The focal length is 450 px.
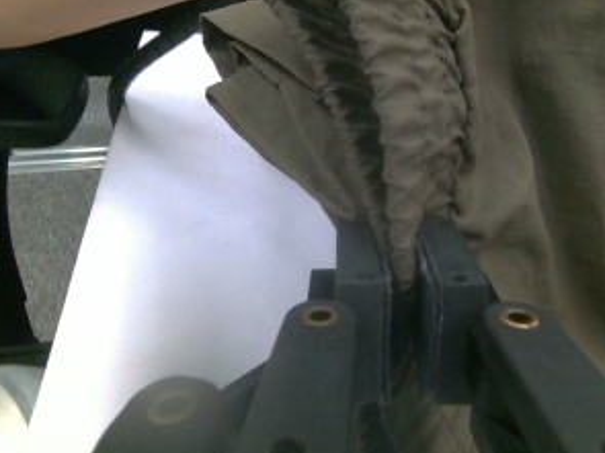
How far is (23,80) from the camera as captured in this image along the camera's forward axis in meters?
0.298

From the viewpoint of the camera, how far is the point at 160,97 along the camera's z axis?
0.340m

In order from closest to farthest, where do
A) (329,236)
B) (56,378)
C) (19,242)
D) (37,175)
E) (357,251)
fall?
(357,251)
(56,378)
(329,236)
(19,242)
(37,175)

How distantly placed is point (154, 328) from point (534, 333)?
0.617 ft

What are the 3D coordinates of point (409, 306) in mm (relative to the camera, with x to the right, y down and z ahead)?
(22, 16, 88)

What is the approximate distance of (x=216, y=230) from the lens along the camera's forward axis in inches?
10.15

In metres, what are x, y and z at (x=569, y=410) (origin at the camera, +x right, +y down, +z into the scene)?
(0.031, 0.021, 0.049)

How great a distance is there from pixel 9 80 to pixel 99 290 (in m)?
0.161

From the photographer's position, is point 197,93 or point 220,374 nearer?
point 220,374

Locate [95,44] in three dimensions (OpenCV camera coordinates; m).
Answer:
(-0.145, -0.129, 0.330)

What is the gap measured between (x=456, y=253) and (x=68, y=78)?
308 mm

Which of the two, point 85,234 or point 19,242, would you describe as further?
point 19,242

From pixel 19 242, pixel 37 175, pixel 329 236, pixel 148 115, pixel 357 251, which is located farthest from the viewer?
pixel 37 175

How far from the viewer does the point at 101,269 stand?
0.237 meters

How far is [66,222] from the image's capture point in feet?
3.767

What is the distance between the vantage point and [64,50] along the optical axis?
12.93 inches

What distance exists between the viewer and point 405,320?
0.088m

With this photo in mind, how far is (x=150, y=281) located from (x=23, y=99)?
0.149 meters

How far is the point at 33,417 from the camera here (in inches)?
7.45

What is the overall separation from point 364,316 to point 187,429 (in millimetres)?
34

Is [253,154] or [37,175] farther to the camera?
[37,175]

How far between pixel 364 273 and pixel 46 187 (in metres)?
1.328

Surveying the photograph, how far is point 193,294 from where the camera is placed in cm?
23.0
